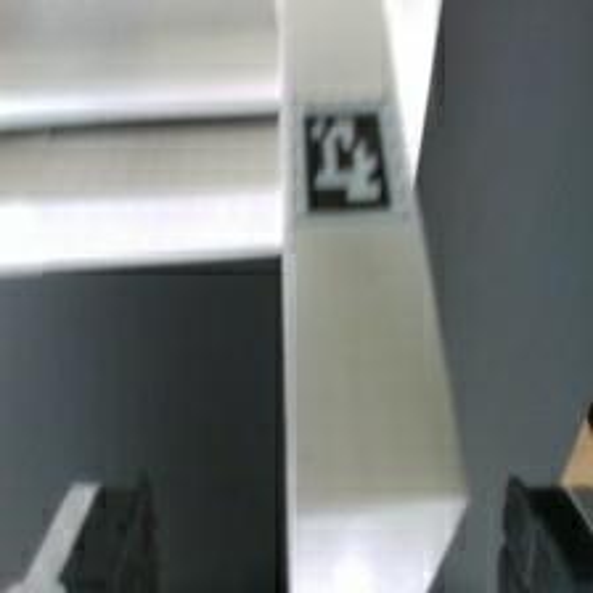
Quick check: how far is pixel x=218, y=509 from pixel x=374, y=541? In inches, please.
approximately 10.6 in
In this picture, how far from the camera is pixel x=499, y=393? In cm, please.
approximately 29.9 cm
